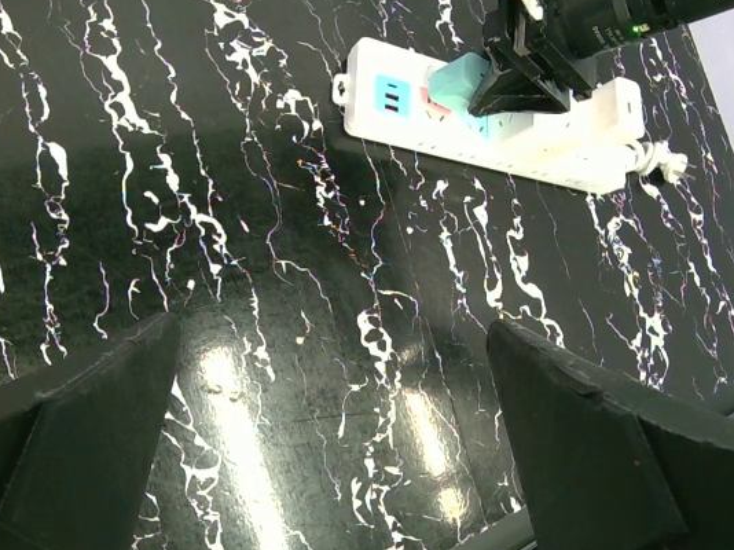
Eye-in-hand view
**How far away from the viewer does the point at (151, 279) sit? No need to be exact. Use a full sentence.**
From the viewpoint of this photo, the point at (151, 279) is 0.36 metres away.

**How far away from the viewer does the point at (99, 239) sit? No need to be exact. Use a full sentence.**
From the viewpoint of this photo, the point at (99, 239) is 0.35 metres away.

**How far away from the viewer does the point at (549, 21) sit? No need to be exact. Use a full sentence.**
From the viewpoint of this photo, the point at (549, 21) is 0.31 metres away.

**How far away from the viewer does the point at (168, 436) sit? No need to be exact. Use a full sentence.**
From the viewpoint of this photo, the point at (168, 436) is 0.35 metres away.

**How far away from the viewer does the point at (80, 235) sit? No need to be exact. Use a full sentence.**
From the viewpoint of this photo, the point at (80, 235) is 0.35 metres away.

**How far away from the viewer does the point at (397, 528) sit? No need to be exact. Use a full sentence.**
From the viewpoint of this photo, the point at (397, 528) is 0.42 metres away.

